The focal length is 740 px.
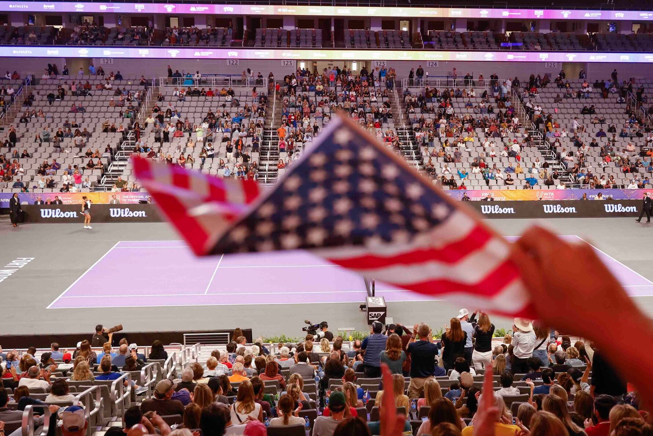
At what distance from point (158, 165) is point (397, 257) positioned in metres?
1.24

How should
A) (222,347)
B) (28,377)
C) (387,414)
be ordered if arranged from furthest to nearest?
(222,347), (28,377), (387,414)

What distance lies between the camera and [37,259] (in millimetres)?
28641

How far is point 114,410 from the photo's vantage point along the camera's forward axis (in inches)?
485

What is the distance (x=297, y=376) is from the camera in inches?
442

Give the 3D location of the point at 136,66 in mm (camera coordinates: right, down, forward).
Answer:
(-12956, -10341, 51540)

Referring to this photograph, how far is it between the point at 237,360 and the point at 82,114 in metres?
35.1

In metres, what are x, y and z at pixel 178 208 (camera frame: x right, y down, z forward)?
(-0.51, -0.03, 2.60)

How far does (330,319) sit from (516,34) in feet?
122

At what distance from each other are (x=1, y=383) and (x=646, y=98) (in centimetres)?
4717

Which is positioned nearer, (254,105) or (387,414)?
(387,414)

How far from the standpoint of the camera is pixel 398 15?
162 ft

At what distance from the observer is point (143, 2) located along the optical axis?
49.6 metres

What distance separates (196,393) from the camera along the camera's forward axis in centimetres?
882

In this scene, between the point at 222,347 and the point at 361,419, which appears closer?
the point at 361,419

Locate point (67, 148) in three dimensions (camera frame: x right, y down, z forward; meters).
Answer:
(-14.29, -3.83, 41.88)

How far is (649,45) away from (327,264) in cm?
3430

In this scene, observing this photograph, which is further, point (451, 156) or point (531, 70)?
point (531, 70)

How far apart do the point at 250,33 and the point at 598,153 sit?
25.4 meters

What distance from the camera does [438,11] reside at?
49.4 metres

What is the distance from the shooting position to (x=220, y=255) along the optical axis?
178 centimetres

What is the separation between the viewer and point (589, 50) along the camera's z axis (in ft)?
162

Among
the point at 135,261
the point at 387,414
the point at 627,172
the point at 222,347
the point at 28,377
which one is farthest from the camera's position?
the point at 627,172
